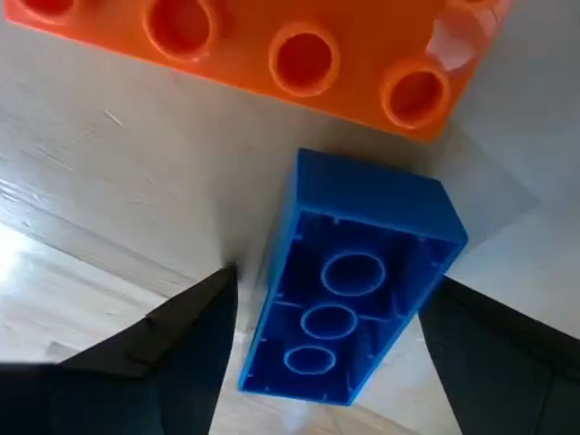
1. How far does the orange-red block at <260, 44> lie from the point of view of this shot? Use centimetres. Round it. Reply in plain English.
From where the picture was taken, the orange-red block at <260, 44> is about 5 centimetres away.
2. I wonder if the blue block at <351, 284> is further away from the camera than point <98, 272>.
No.
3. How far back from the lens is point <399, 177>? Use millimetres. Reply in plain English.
The distance between the lens and point <399, 177> is 82 millimetres.
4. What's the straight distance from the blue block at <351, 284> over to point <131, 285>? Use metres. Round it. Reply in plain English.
The straight-line distance between the blue block at <351, 284> and point <131, 285> is 0.07 metres.
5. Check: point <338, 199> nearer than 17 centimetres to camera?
Yes.
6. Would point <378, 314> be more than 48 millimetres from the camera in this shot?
Yes.
